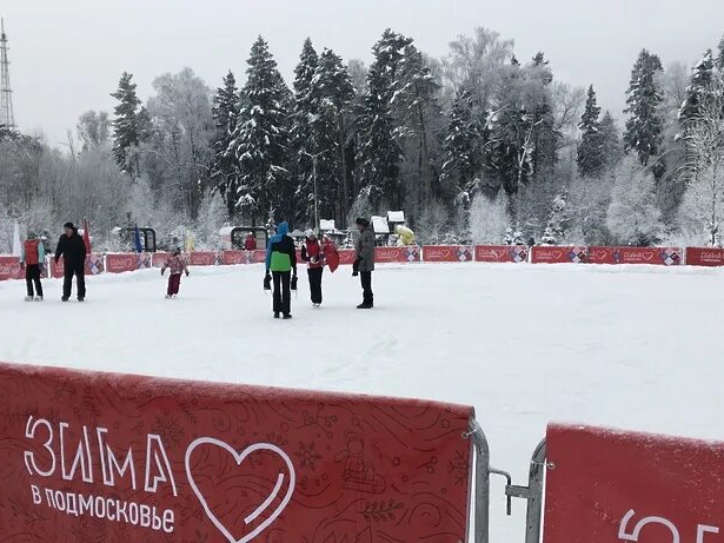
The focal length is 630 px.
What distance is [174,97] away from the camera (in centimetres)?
6852

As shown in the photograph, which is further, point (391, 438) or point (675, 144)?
point (675, 144)

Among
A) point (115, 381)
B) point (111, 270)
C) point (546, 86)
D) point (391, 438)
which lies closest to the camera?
point (391, 438)

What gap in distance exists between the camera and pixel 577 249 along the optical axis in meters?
33.9

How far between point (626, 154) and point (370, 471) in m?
66.9

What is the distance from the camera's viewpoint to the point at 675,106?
64.2 meters

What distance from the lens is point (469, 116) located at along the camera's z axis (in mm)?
61497

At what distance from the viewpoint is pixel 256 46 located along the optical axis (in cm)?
6402

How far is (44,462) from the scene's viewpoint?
346 centimetres

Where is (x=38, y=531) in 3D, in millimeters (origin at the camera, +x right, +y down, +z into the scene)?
(-1752, 1411, 3491)

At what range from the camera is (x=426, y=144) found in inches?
2512

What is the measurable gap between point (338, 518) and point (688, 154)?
6160 cm

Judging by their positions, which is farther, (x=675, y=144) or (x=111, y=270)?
(x=675, y=144)

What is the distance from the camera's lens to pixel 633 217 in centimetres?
5392

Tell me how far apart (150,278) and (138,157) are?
49848mm

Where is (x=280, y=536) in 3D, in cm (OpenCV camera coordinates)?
(-37, 122, 290)

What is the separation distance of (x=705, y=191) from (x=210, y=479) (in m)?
52.5

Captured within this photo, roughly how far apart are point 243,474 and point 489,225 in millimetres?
55047

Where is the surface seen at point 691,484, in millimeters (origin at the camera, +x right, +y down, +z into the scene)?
(1178, 761, 2178)

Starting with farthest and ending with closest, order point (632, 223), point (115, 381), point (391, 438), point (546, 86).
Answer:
point (546, 86), point (632, 223), point (115, 381), point (391, 438)

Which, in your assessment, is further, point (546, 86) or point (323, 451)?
point (546, 86)

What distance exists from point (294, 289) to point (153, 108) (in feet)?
195

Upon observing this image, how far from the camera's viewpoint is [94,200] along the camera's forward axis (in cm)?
6110
